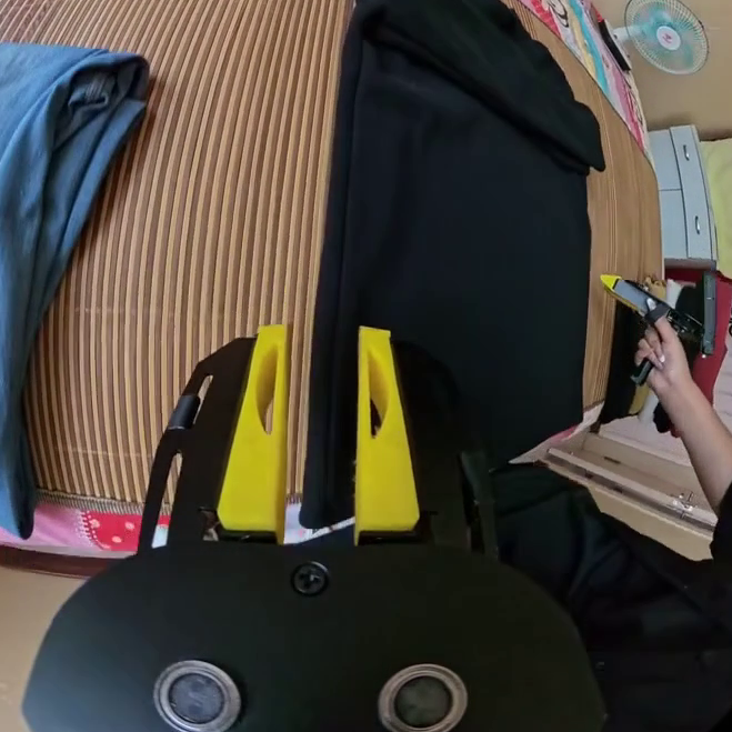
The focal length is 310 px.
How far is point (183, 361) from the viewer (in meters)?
0.21

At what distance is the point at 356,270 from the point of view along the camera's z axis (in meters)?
0.25

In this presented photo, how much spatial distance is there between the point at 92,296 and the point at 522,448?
563 millimetres

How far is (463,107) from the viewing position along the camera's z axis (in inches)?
10.90

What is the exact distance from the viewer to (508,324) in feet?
1.23

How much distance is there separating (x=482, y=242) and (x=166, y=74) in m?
0.35

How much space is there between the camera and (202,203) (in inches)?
7.53

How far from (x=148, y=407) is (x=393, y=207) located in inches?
10.57

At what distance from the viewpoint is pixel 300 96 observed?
20.2cm

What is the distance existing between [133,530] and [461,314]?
39.5 cm

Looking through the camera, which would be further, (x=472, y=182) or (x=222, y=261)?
(x=472, y=182)

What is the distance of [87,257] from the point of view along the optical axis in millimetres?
161

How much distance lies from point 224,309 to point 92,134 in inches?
6.69

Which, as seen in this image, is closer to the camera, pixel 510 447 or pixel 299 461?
pixel 299 461

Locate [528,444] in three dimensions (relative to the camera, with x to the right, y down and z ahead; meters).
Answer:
(0.262, 0.129, 0.466)

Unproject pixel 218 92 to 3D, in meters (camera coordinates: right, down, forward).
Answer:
(-0.113, -0.218, 0.169)

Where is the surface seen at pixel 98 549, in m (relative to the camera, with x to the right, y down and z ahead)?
(-0.256, 0.193, 0.207)

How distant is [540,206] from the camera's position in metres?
0.37

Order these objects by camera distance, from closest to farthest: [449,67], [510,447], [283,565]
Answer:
[283,565] → [449,67] → [510,447]

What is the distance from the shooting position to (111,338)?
0.601 feet

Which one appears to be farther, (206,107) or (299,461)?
(299,461)

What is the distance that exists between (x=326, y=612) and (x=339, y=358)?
8.39 inches

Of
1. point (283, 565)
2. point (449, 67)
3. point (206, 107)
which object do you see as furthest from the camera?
point (449, 67)
